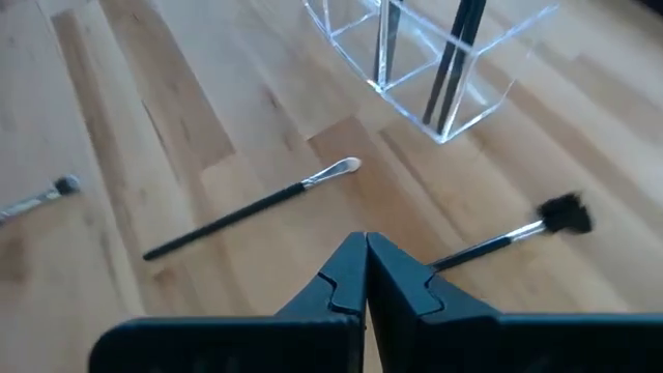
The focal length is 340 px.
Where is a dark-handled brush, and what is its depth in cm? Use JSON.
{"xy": [346, 166], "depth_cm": 21.8}
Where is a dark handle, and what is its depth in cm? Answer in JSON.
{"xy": [284, 195], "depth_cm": 21.2}
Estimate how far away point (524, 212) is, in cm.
19.7
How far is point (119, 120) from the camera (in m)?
0.249
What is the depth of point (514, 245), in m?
0.190
